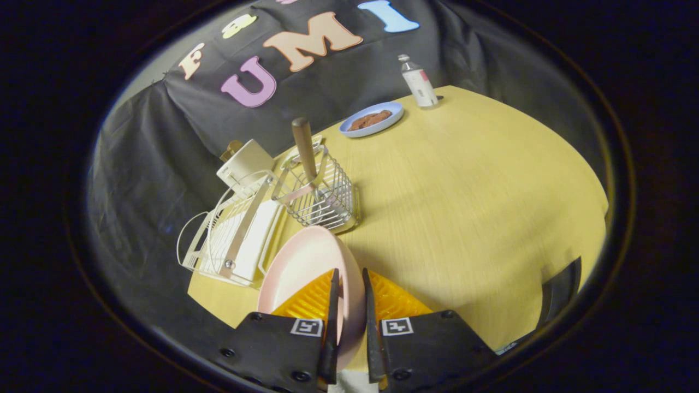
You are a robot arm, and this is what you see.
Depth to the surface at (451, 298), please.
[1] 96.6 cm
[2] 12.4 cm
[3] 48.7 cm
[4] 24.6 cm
[2]
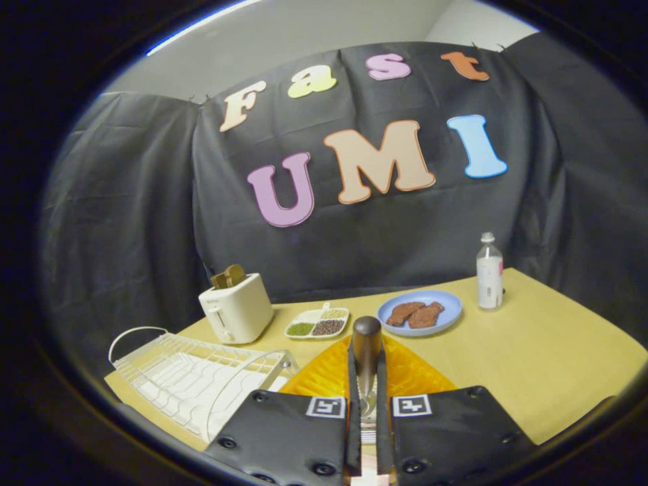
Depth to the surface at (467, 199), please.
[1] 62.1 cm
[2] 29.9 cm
[1]
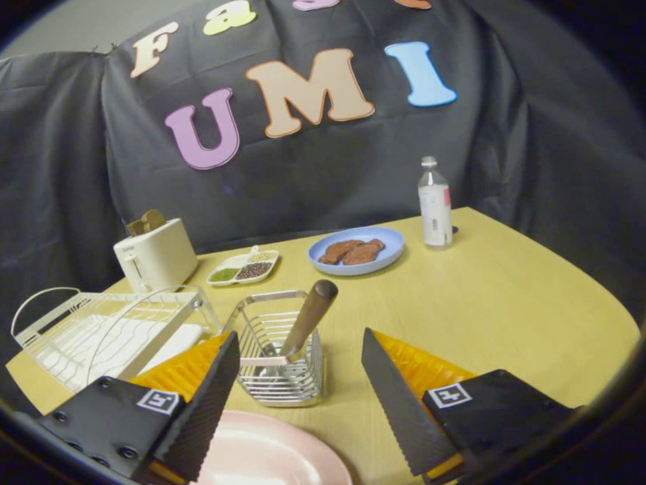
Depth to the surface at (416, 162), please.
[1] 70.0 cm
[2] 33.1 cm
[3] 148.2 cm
[1]
